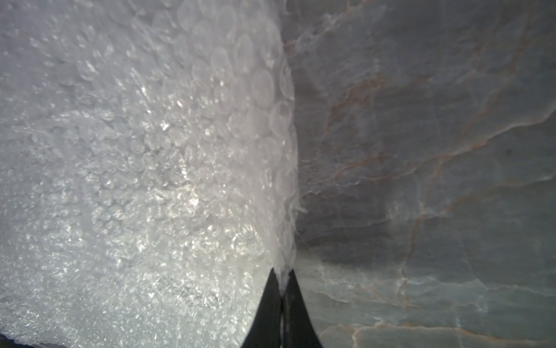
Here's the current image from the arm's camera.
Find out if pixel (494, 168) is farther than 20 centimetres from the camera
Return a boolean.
false
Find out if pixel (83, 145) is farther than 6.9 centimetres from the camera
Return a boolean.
true
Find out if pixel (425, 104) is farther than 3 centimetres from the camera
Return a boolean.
true
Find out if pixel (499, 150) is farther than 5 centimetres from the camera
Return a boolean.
true
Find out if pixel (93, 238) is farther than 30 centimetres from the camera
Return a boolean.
false
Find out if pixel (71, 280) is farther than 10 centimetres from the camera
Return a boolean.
true
